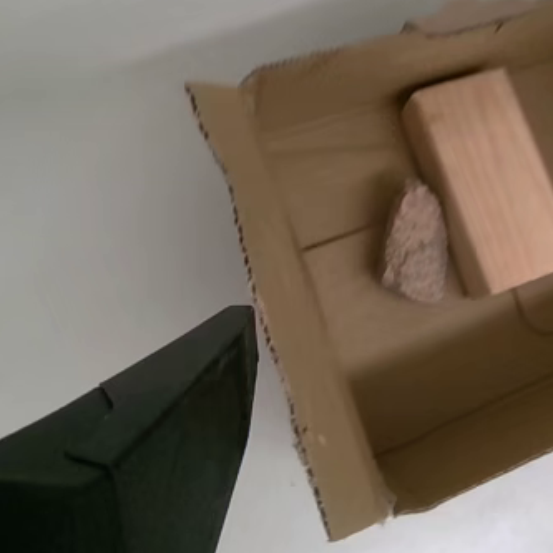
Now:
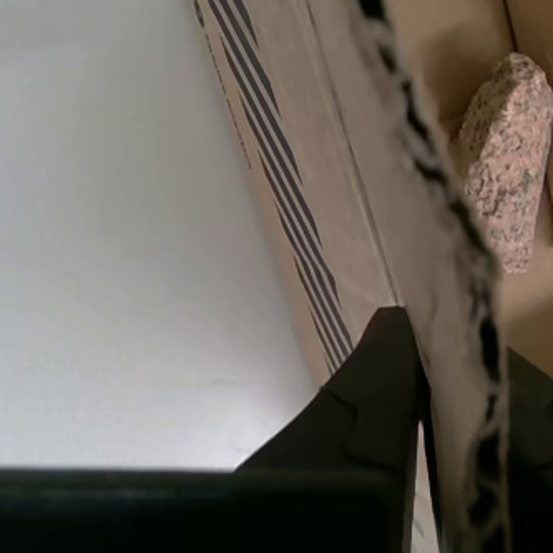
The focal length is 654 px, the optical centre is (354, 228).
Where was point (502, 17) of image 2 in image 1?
[413, 163]
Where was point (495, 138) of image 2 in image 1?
[398, 222]
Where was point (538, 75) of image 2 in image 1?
[421, 188]
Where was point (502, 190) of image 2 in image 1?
[407, 251]
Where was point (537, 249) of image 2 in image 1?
[450, 296]
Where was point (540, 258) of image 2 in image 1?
[454, 302]
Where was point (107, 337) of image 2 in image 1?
hidden
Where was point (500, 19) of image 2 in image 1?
[412, 164]
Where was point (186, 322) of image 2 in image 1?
hidden
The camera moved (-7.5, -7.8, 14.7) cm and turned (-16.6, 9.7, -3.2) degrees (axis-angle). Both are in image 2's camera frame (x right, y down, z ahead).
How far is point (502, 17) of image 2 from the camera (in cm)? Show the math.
Same point in image 1: (413, 163)
Lens distortion: small
Without the rotation = (413, 163) rotated by (16.6, -9.7, 3.2) degrees = (311, -39)
Shift in x = 311 - 502 = -191 px
Pixels from centre = 311 - 354 = -43 px
Depth = (focal length · move right - pixels from centre · move ahead) / shift = (654 · (-7.5) - (-43) · 14.7) / (-191) = (-4905 - (-632.1)) / (-191) = -4272.9 / (-191) = 22.4 cm
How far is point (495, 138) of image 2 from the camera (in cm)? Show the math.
Same point in image 1: (398, 222)
Lens distortion: small
Without the rotation = (398, 222) rotated by (16.6, -9.7, 3.2) degrees = (292, 25)
Shift in x = 292 - 495 = -203 px
Pixels from centre = 292 - 354 = -62 px
Depth = (focal length · move right - pixels from centre · move ahead) / shift = (654 · (-7.5) - (-62) · 14.7) / (-203) = (-4905 - (-911.4)) / (-203) = -3993.6 / (-203) = 19.7 cm
